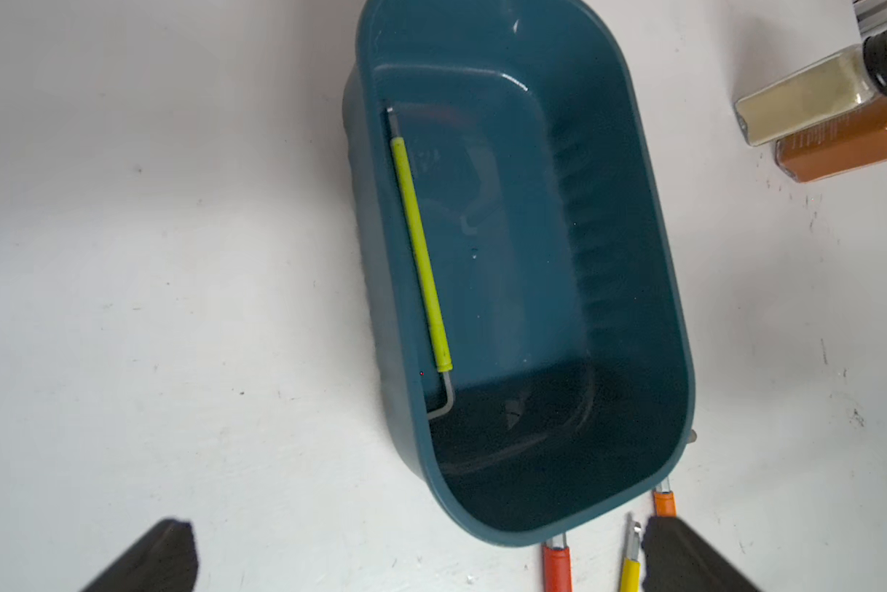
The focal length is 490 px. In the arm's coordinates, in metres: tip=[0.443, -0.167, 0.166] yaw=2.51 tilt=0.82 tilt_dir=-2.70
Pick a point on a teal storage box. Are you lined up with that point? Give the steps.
Teal storage box: pixel (495, 63)
Spot straight below the gripper: (274, 448)
Error right in the picture ≈ 0.118 m
Error up in the picture ≈ 0.209 m
Picture right, in the arm's axes = (cos(yaw), sin(yaw)) = (cos(2.51), sin(2.51)) = (-0.807, 0.590)
Picture up, in the arm's axes = (-sin(yaw), cos(yaw)) = (-0.590, -0.807)
Move = error right × picture right + error up × picture up = 0.118 × (-0.807, 0.590) + 0.209 × (-0.590, -0.807) = (-0.219, -0.099) m
New position = tip + move = (0.443, -0.167) + (-0.219, -0.099) = (0.224, -0.266) m
Length of the move = √((-0.219)² + (-0.099)²) = 0.240 m
Lined up (within 0.02 m)? 0.240 ≥ 0.02, so no
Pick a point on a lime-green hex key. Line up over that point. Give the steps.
Lime-green hex key: pixel (437, 333)
Spot straight below the gripper: (274, 448)
Error right in the picture ≈ 0.079 m
Error up in the picture ≈ 0.051 m
Picture right, in the arm's axes = (cos(yaw), sin(yaw)) = (cos(2.51), sin(2.51)) = (-0.807, 0.590)
Picture up, in the arm's axes = (-sin(yaw), cos(yaw)) = (-0.590, -0.807)
Move = error right × picture right + error up × picture up = 0.079 × (-0.807, 0.590) + 0.051 × (-0.590, -0.807) = (-0.094, 0.005) m
New position = tip + move = (0.443, -0.167) + (-0.094, 0.005) = (0.349, -0.162) m
Length of the move = √((-0.094)² + 0.005²) = 0.094 m
Lined up before the move (within 0.02 m)? 0.094 ≥ 0.02, so no
